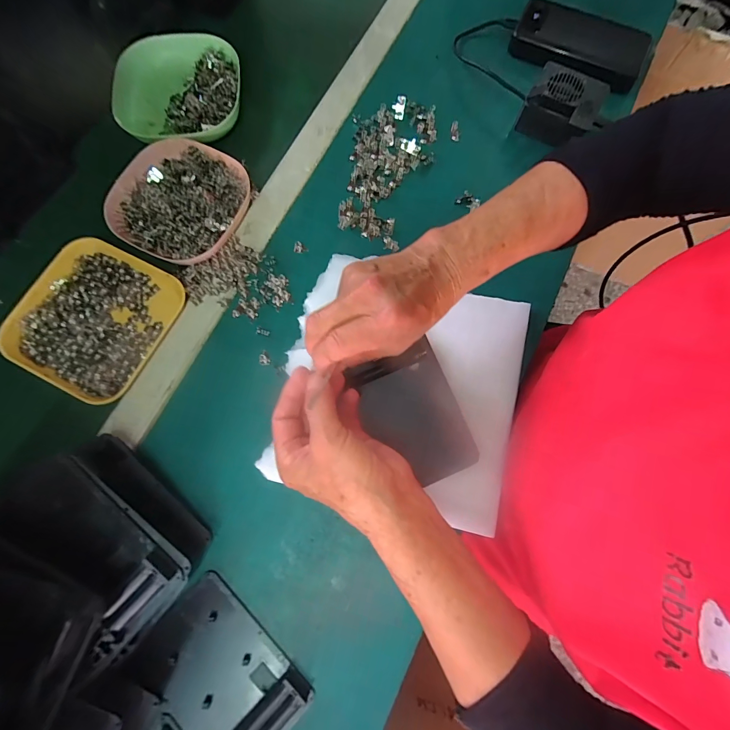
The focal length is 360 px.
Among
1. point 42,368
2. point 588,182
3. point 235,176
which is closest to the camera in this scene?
point 588,182

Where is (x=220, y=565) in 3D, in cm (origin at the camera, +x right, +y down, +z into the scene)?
(-12.6, 17.4, 31.7)

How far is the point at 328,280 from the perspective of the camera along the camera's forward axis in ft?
1.227

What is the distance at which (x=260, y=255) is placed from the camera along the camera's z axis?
15.26 inches

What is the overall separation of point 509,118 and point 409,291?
0.329m

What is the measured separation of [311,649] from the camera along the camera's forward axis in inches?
12.01

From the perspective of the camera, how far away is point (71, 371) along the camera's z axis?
0.357 metres

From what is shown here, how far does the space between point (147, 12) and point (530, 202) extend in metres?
0.501

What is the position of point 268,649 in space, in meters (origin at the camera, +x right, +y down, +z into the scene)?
(-0.080, 0.237, 0.303)

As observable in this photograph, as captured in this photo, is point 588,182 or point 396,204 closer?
point 588,182

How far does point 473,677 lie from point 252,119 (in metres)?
0.580

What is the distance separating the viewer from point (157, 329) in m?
0.374

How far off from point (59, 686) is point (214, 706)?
117 mm

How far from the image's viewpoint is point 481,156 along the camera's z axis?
0.426 metres

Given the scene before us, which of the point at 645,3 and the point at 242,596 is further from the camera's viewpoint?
the point at 645,3

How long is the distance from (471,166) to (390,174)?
9.7cm

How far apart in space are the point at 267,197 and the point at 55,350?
267 millimetres

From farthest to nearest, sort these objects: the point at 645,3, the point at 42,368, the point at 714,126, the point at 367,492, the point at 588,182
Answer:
the point at 645,3 → the point at 42,368 → the point at 588,182 → the point at 714,126 → the point at 367,492

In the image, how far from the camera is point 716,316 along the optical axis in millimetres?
199

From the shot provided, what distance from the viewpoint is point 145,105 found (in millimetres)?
438

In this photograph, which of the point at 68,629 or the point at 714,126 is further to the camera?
the point at 714,126

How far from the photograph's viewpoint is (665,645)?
182 millimetres

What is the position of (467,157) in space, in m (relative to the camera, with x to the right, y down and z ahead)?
(0.120, -0.243, 0.425)
